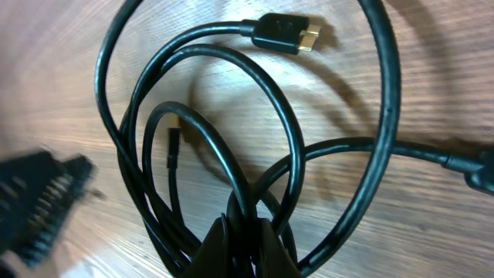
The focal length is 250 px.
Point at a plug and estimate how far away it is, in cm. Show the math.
Location: (285, 34)
Edges: (253, 28), (316, 38)
Apparent size = sqrt((316 - 253)^2 + (38 - 28)^2) = 64 px
Physical size: about 2.6 cm
Distance from the camera = focal length * physical size / apparent size = 250 * 2.6 / 64 = 10.2 cm
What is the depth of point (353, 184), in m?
0.12
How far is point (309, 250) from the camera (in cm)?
14.2
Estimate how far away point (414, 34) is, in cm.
8.7
